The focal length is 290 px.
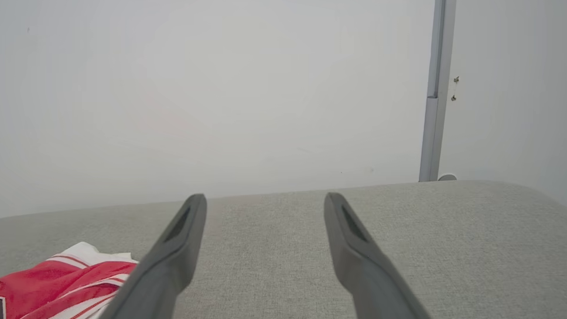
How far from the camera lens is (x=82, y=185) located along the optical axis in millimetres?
645

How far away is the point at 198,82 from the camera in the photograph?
0.572 meters

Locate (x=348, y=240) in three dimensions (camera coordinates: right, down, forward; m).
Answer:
(0.018, 0.023, 0.085)

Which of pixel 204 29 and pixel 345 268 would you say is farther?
pixel 204 29

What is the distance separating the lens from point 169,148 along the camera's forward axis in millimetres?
620

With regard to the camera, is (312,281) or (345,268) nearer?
(345,268)

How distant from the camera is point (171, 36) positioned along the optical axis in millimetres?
536

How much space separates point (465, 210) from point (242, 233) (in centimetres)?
30.4

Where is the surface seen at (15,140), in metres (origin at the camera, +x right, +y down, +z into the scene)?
(-0.602, -0.042, 0.596)

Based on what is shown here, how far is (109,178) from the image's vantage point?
64.0 centimetres

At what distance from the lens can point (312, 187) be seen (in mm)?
670

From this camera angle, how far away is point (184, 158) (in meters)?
0.630

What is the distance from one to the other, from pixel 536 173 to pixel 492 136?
165 mm

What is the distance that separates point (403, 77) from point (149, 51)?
1.648 ft

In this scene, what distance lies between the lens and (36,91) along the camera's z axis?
55.7 cm

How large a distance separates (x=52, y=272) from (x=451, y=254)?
0.418 m

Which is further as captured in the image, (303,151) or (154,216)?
(303,151)

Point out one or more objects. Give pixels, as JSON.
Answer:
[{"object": "garment", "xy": [31, 305]}]
